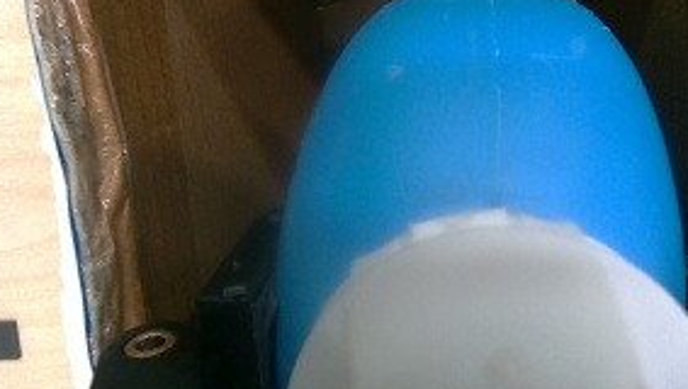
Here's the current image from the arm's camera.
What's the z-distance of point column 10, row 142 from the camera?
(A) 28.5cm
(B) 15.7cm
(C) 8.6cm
A
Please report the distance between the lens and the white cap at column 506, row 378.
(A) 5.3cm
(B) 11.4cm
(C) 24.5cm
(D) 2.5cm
A
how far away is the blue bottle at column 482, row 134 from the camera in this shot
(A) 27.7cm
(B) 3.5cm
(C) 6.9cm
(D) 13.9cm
C
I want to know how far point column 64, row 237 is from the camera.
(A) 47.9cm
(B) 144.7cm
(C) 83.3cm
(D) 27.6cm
D
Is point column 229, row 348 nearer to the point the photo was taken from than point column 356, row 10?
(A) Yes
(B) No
A
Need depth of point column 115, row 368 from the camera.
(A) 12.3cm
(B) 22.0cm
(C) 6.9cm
C
